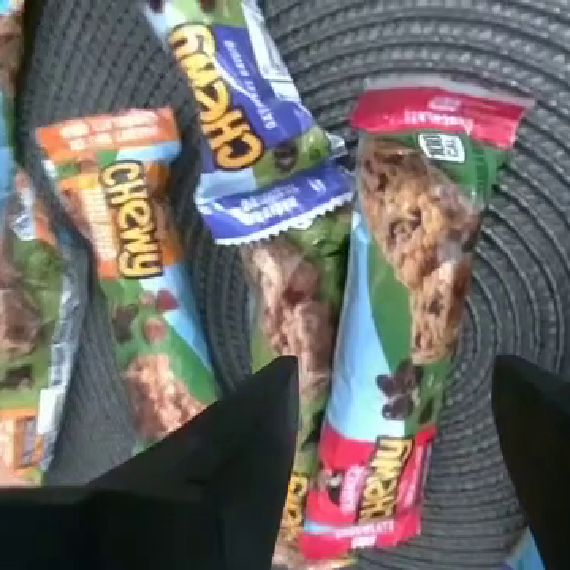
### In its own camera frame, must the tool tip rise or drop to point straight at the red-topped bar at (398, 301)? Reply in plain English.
In the picture, up.

